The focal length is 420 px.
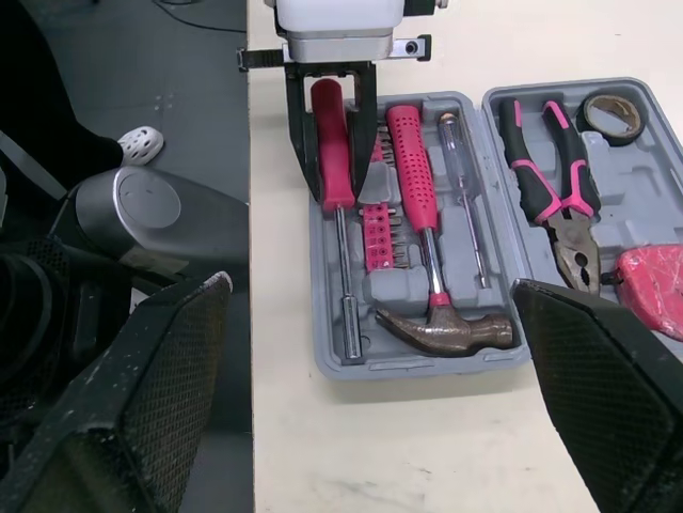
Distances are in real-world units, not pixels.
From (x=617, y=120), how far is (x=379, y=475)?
284 mm

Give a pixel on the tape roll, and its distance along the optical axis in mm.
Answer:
[610,117], 294 mm

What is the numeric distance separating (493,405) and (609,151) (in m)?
0.19

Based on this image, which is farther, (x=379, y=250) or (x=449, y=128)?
(x=449, y=128)

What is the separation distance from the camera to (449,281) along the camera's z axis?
243 mm

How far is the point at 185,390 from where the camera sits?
0.239ft

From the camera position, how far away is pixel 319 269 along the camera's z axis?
0.25 meters

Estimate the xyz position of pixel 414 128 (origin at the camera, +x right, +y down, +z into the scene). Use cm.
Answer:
(5.0, -9.1, 29.1)

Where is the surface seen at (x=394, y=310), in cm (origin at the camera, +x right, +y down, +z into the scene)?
(2.9, 2.9, 24.2)

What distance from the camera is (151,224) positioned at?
0.36 metres

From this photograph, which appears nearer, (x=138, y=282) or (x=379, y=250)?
(x=379, y=250)

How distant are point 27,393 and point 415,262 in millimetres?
243

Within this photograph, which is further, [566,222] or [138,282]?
[138,282]

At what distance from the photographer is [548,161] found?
0.28 m

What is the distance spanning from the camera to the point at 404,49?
0.740ft

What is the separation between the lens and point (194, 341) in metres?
0.08

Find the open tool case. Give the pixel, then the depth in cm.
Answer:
(422, 367), 22.0 cm

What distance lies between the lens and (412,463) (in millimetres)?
217

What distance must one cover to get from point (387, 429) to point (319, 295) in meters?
0.08
